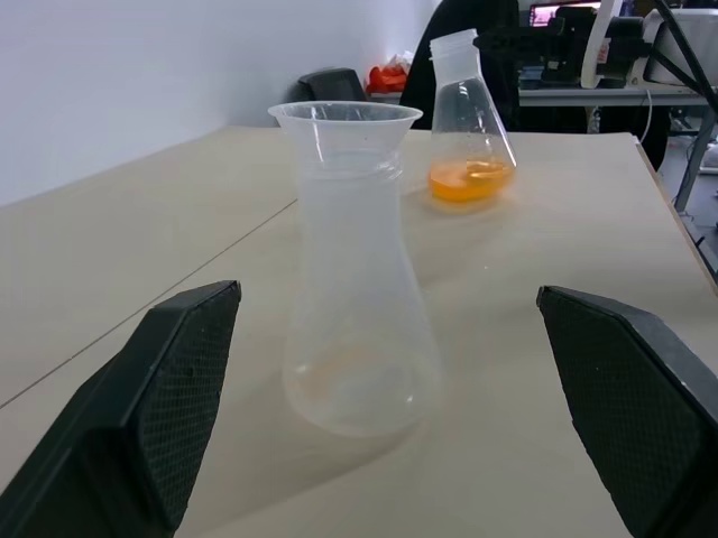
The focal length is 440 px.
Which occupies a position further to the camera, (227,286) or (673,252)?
(673,252)

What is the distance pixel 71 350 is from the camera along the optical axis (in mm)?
297

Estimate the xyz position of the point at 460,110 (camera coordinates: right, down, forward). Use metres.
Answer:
(0.095, -0.152, 0.416)

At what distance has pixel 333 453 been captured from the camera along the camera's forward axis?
207 millimetres

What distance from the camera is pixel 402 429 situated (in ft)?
0.714

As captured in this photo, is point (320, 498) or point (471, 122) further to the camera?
point (471, 122)

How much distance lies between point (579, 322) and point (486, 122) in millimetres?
374

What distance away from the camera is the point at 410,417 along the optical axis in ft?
0.735

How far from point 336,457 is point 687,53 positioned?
35.4cm

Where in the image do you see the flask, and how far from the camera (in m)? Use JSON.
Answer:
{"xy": [468, 139], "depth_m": 0.428}

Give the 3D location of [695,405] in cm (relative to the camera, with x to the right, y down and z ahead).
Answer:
(4.5, 1.8, 5.8)

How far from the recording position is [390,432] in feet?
0.710

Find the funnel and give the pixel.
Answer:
(344,119)

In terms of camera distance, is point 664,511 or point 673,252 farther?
point 673,252

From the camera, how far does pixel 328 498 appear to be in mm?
187

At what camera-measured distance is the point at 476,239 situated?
1.313 ft

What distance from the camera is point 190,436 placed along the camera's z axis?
0.232ft

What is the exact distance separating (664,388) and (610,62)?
358mm
